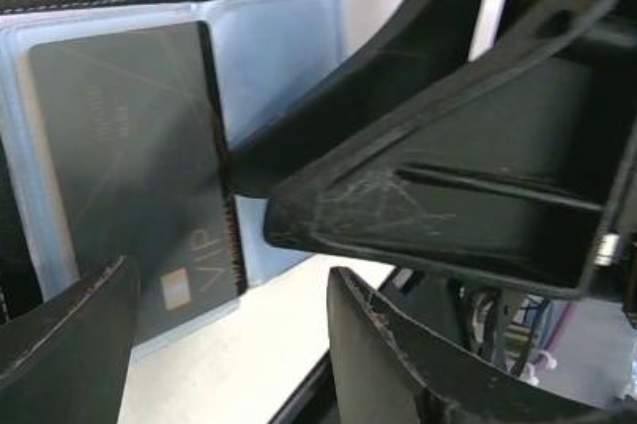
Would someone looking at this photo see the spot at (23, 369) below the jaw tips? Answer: yes
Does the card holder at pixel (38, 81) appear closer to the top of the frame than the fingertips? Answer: yes
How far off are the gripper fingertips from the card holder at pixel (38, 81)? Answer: 6.7 cm
